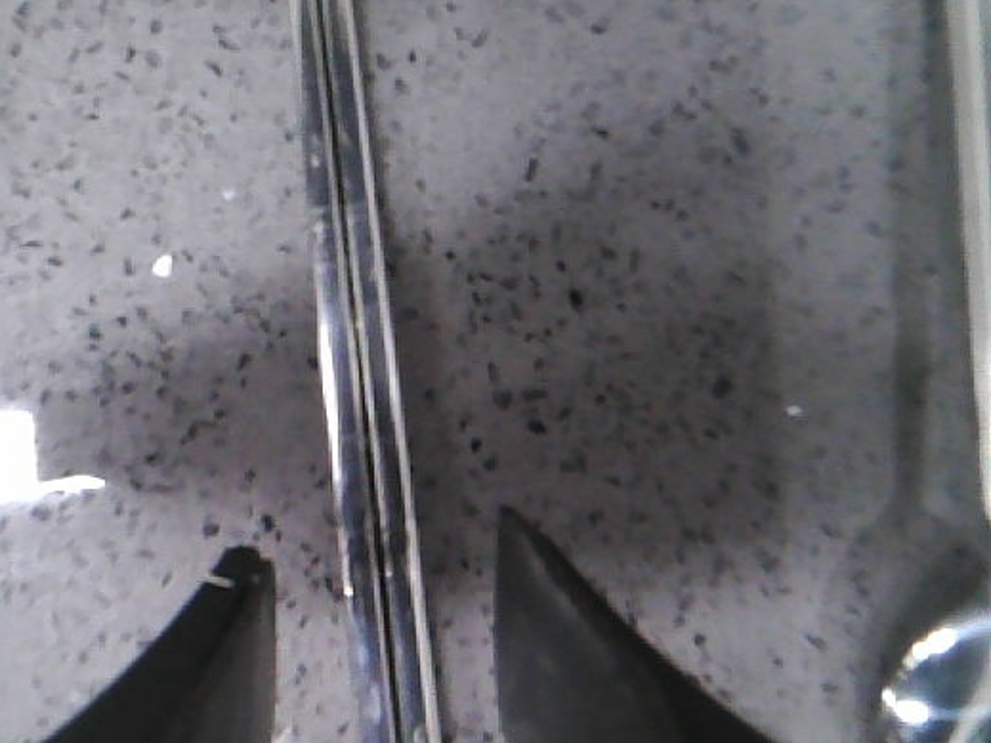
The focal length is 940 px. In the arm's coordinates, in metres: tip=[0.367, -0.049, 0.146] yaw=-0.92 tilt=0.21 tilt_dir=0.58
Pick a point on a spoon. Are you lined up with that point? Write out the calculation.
Spoon: pixel (934, 711)
Where the gripper would land: (392, 530)
Gap right in the image ≈ 0.090 m
Gap up in the image ≈ -0.036 m
Image right, in the arm's axes = (cos(yaw), sin(yaw)) = (cos(-0.92), sin(-0.92)) = (0.606, -0.796)
Image up, in the arm's axes = (-sin(yaw), cos(yaw)) = (0.796, 0.606)
Move = gap right * image right + gap up * image up = 0.090 * (0.606, -0.796) + (-0.036) * (0.796, 0.606) = (0.026, -0.093) m
New position = tip + move = (0.367, -0.049) + (0.026, -0.093) = (0.393, -0.142) m
Length of the move = sqrt(0.026^2 + (-0.093)^2) = 0.097 m
Lined up (within 0.02 m)? 0.097 >= 0.02, so no
